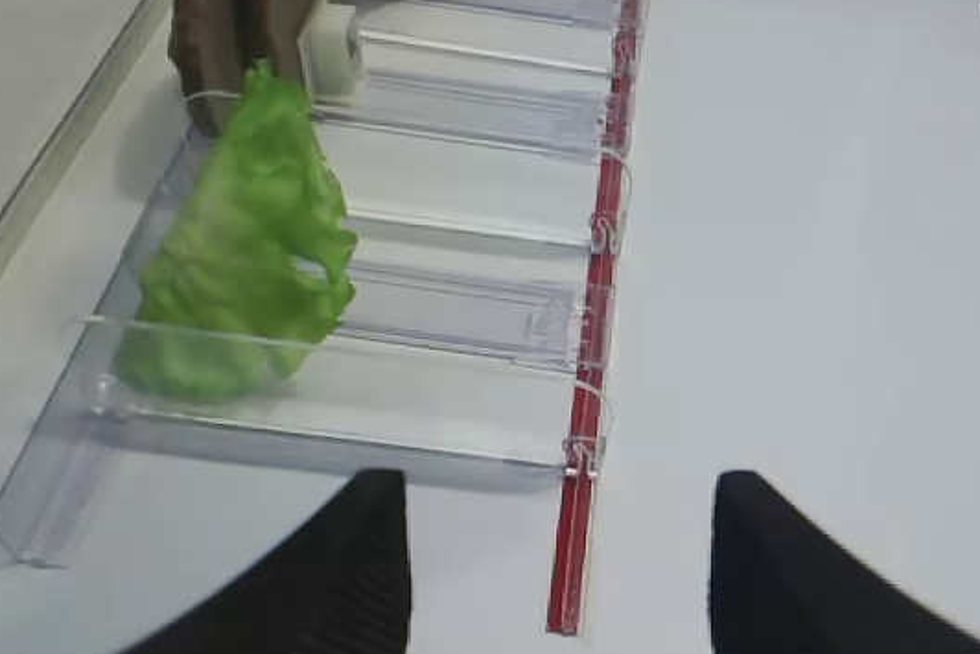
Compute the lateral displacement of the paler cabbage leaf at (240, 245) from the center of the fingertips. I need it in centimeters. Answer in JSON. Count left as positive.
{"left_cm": 10.5}

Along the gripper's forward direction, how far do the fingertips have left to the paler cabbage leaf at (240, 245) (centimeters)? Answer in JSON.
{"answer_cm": 17.9}

